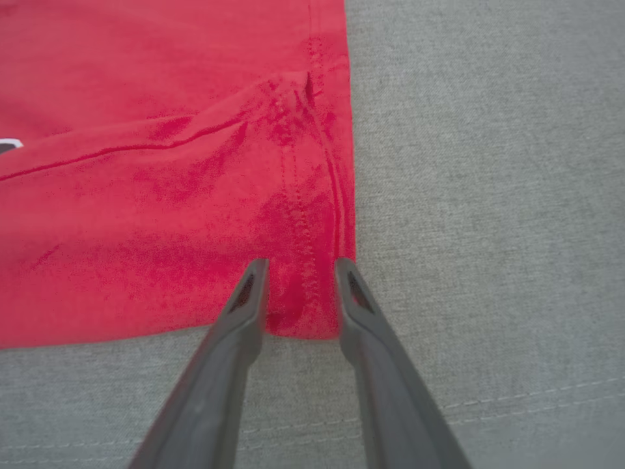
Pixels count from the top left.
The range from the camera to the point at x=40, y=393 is 0.113 meters.
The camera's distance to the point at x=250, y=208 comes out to 0.121 meters.
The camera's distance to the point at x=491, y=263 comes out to 0.122 meters.
